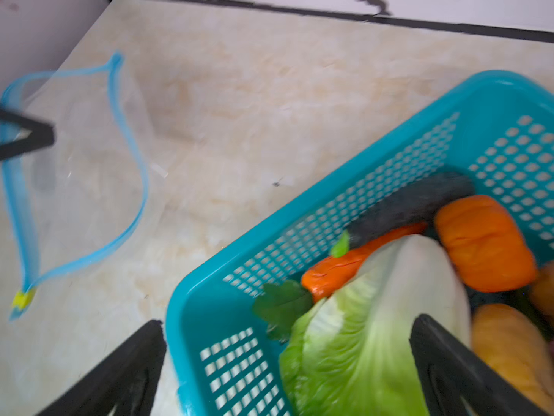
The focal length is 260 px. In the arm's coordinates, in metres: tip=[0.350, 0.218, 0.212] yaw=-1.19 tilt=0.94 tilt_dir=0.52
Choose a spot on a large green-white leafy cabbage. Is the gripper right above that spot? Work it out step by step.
Large green-white leafy cabbage: at (347, 361)
Where the gripper would land: (316, 323)
Gap right in the picture ≈ 0.023 m
Gap up in the picture ≈ -0.023 m
Picture right, in the arm's axes = (cos(yaw), sin(yaw)) = (cos(-1.19), sin(-1.19)) = (0.372, -0.928)
Picture up, in the arm's axes = (-sin(yaw), cos(yaw)) = (0.928, 0.372)
Move = gap right × picture right + gap up × picture up = 0.023 × (0.372, -0.928) + (-0.023) × (0.928, 0.372) = (-0.013, -0.030) m
New position = tip + move = (0.350, 0.218) + (-0.013, -0.030) = (0.337, 0.188) m
Distance to move = √((-0.013)² + (-0.030)²) = 0.033 m
Lined up (within 0.02 m)? 0.033 ≥ 0.02, so no
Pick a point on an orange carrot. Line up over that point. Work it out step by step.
Orange carrot: at (334, 271)
Where the gripper would land: (316, 323)
Gap right in the picture ≈ 0.018 m
Gap up in the picture ≈ 0.043 m
Picture right, in the arm's axes = (cos(yaw), sin(yaw)) = (cos(-1.19), sin(-1.19)) = (0.372, -0.928)
Picture up, in the arm's axes = (-sin(yaw), cos(yaw)) = (0.928, 0.372)
Move = gap right × picture right + gap up × picture up = 0.018 × (0.372, -0.928) + 0.043 × (0.928, 0.372) = (0.047, -0.001) m
New position = tip + move = (0.350, 0.218) + (0.047, -0.001) = (0.397, 0.217) m
Distance to move = √(0.047² + (-0.001)²) = 0.047 m
Already lined up (within 0.02 m)? 0.047 ≥ 0.02, so no
